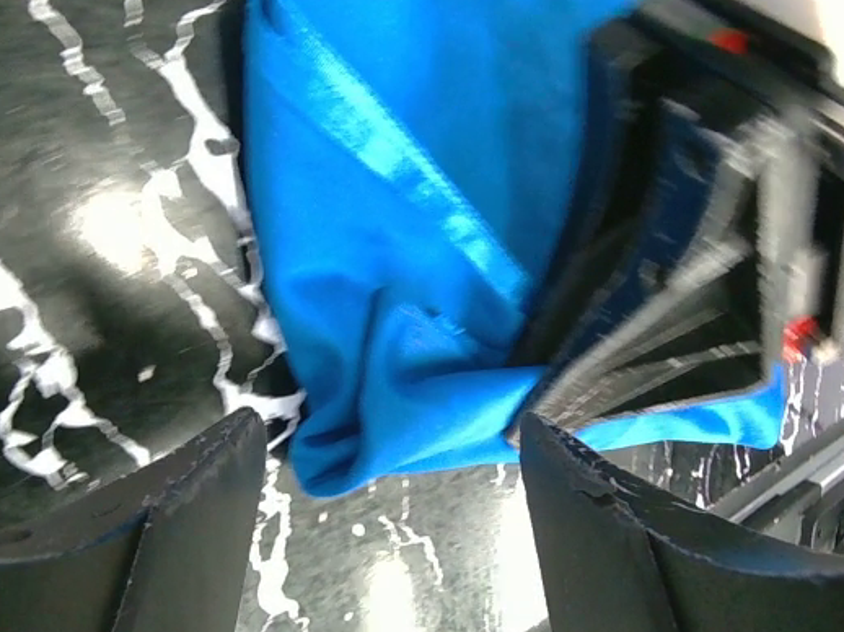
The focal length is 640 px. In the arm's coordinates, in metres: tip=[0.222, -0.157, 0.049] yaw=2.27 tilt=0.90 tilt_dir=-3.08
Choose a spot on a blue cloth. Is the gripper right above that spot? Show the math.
Blue cloth: pixel (414, 75)
Spot straight below the gripper: (326, 398)
Error right in the image ≈ 0.033 m
Error up in the image ≈ 0.089 m
Image right, in the arm's axes = (cos(yaw), sin(yaw)) = (cos(2.27), sin(2.27)) = (-0.644, 0.765)
Image up, in the arm's axes = (-sin(yaw), cos(yaw)) = (-0.765, -0.644)
Move = error right × image right + error up × image up = 0.033 × (-0.644, 0.765) + 0.089 × (-0.765, -0.644) = (-0.089, -0.032) m
Goal = tip + move = (0.222, -0.157) + (-0.089, -0.032) = (0.133, -0.189) m
Length of the move = √((-0.089)² + (-0.032)²) = 0.095 m
Lined up (within 0.02 m)? 0.095 ≥ 0.02, so no
